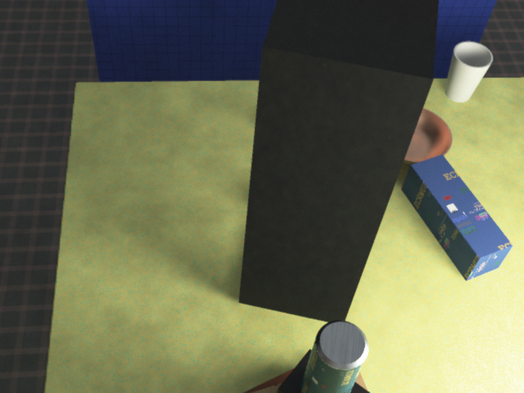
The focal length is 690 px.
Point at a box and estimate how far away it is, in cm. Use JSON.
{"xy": [455, 217], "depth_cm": 111.3}
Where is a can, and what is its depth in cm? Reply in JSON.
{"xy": [335, 359], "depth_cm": 66.5}
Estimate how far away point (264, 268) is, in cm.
97.5
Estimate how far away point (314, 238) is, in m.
0.893
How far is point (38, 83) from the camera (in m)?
2.204
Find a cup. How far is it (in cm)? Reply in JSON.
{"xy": [466, 74], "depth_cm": 130.8}
